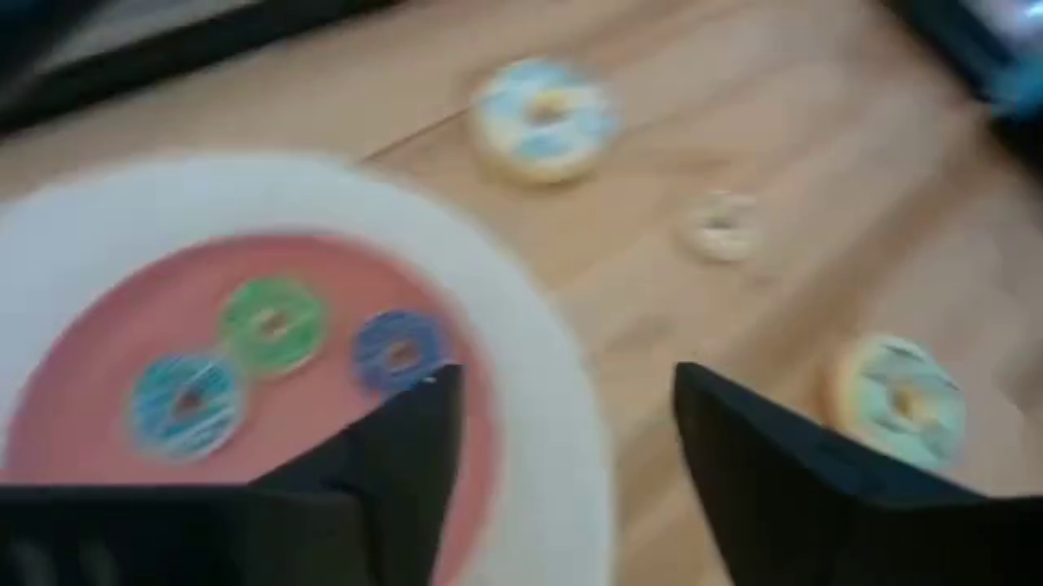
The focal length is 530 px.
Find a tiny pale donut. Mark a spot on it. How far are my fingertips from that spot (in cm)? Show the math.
Where the fingertips would meet: pixel (574, 391), depth: about 11.0 cm
Tiny pale donut: pixel (545, 124), depth: about 31.6 cm
Ahead = object depth - fingertip depth = 31.6 - 11.0 = 20.6 cm
Right of the fingertips: about 0.2 cm
Down from the fingertips: about -12.4 cm
Straight-line distance = sqrt(ahead^2 + right^2 + down^2) = sqrt(20.6^2 + 0.2^2 + (-12.4)^2) = 24.0 cm
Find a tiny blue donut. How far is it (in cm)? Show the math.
Pixel: (400, 352)
Edges: (359, 375), (436, 322)
Span in pixels = sqrt((436 - 359)^2 + (375 - 322)^2) = 93 px
Physical span: about 4.4 cm
Distance = focal length * physical span / span in pixels = 530 * 4.4 / 93 = 25.1 cm
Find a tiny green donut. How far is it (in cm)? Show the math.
Pixel: (272, 316)
Edges: (272, 279), (272, 375)
Span in pixels = 375 - 279 = 96 px
Physical span: about 4.6 cm
Distance = focal length * physical span / span in pixels = 530 * 4.6 / 96 = 25.4 cm
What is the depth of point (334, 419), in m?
0.255
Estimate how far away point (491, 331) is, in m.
0.294
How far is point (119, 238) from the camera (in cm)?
26.4
